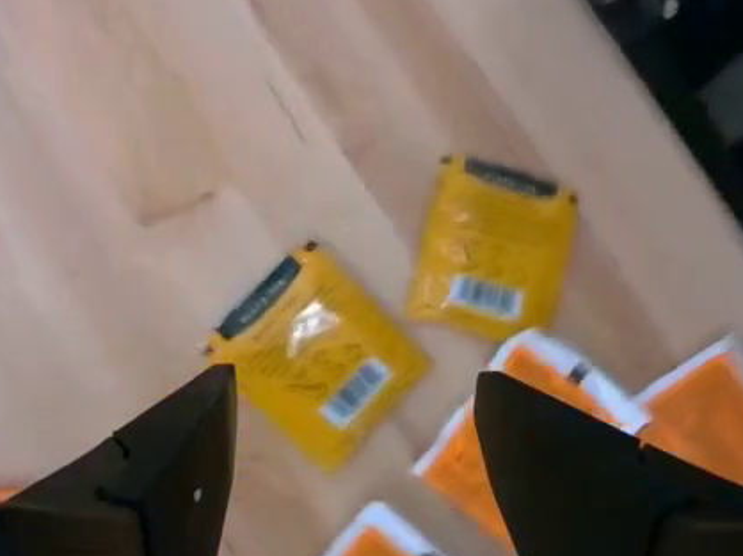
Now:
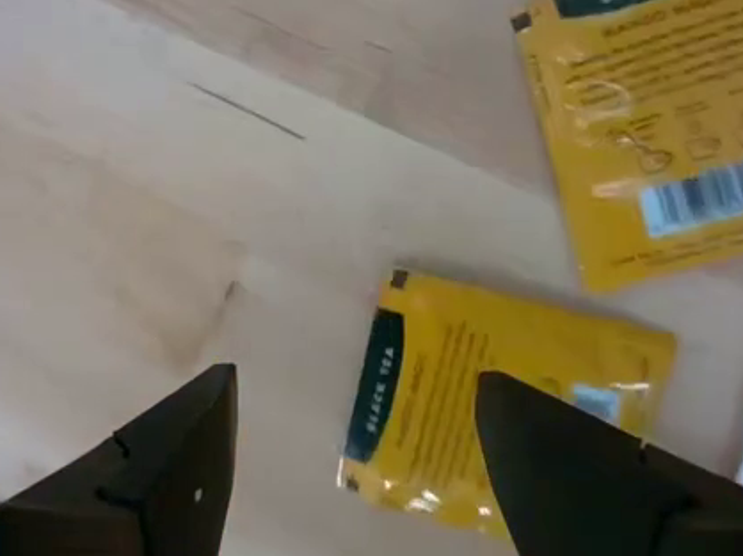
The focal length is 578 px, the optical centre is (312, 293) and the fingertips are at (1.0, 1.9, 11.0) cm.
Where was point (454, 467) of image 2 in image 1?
[280, 367]
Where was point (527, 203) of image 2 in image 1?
[399, 248]
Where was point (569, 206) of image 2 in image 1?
[421, 261]
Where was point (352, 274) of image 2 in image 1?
[284, 230]
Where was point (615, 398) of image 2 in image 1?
[387, 375]
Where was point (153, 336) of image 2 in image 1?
[138, 182]
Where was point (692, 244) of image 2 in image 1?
[465, 315]
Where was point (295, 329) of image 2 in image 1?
[232, 240]
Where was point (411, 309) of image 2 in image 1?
[307, 266]
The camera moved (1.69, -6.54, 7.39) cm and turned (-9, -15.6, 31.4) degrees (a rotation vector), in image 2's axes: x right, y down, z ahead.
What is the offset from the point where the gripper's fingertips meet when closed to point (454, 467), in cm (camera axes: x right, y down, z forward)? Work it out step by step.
In image 1: (280, 367)
Lens distortion: small
Corrected for the turn = (280, 367) rotated by (9, 15.6, -31.4) degrees = (451, 243)
Disparity in y = 243 − 467 = -224 px
Pixels from centre = 243 − 293 = -50 px
Depth = (focal length × move down − pixels from centre × move ahead) / disparity = (578 × (-6.54) − (-50) × 7.39) / (-224) = (-3780.12 − (-369.5)) / (-224) = -3410.62 / (-224) = 15.2 cm
Right of the camera = (x − centre x) × depth / focal length = (454 − 312) × 15.2 / 578 = 3.7 cm
Down from the camera = (y − centre y) × depth / focal length = (467 − 293) × 15.2 / 578 = 4.6 cm
From the fingertips = (right, down, depth) − fingertips = (3.7, 4.6, 15.2) − (1.0, 1.9, 11.0) = (2.7, 2.7, 4.2) cm
Is that point where the fingertips would close? no
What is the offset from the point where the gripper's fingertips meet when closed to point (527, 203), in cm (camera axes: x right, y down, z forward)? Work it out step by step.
In image 1: (399, 248)
Lens distortion: small
Corrected for the turn = (399, 248) rotated by (9, 15.6, -31.4) degrees = (501, 63)
Disparity in y = 63 − 203 = -140 px
Pixels from centre = 63 − 293 = -230 px
Depth = (focal length × move down − pixels from centre × move ahead) / disparity = (578 × (-6.54) − (-230) × 7.39) / (-140) = (-3780.12 − (-1699.7)) / (-140) = -2080.42 / (-140) = 14.9 cm
Right of the camera = (x − centre x) × depth / focal length = (527 − 312) × 14.9 / 578 = 5.5 cm
Down from the camera = (y − centre y) × depth / focal length = (203 − 293) × 14.9 / 578 = -2.3 cm
From the fingertips = (right, down, depth) − fingertips = (5.5, -2.3, 14.9) − (1.0, 1.9, 11.0) = (4.5, -4.2, 3.9) cm
Is that point where the fingertips would close? no
